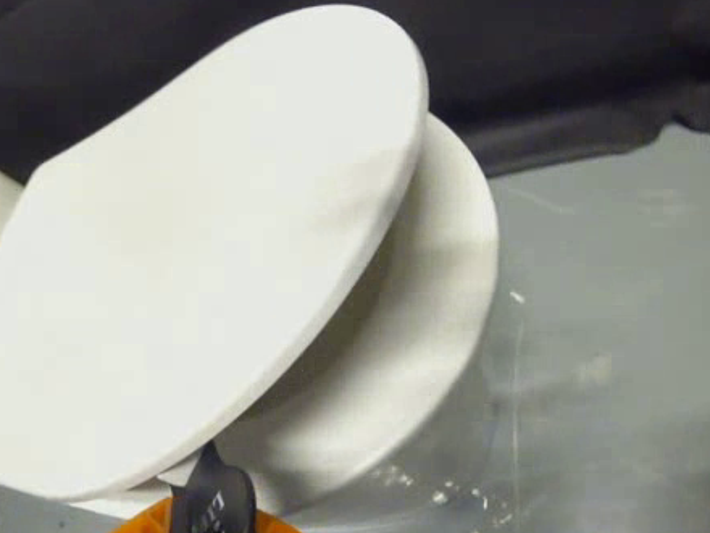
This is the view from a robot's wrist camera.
distance camera the surface at column 530, row 474
Measure in cm. Digits only.
46.1

distance camera the surface at column 573, row 359
Measure in cm. Digits only.
51.7

distance camera the surface at column 551, row 155
Measure in cm. Digits only.
68.4

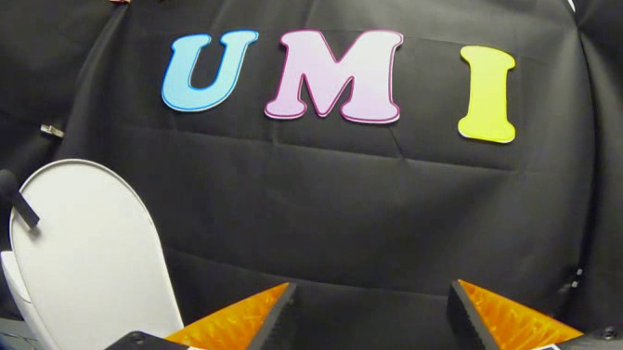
distance camera the surface at column 235, row 44
Measure in cm. Digits only.
89.1

distance camera the surface at column 507, row 231
Measure in cm. Digits only.
62.5

distance camera the surface at column 262, row 282
Measure in cm. Digits only.
74.6

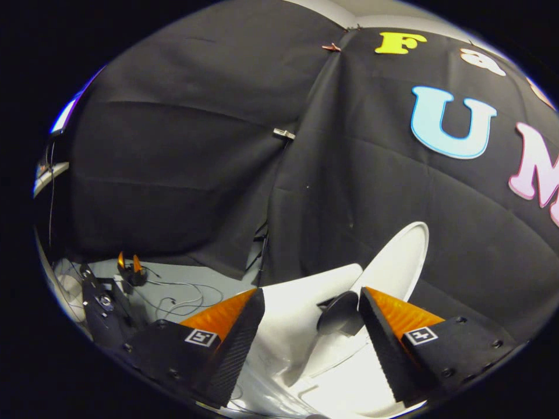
distance camera the pale floor located at column 204, row 279
Measure in cm. Digits only.
103.9

distance camera the surface at column 228, row 270
Measure in cm. Digits only.
112.9

distance camera the surface at column 200, row 217
Measure in cm. Digits only.
94.7

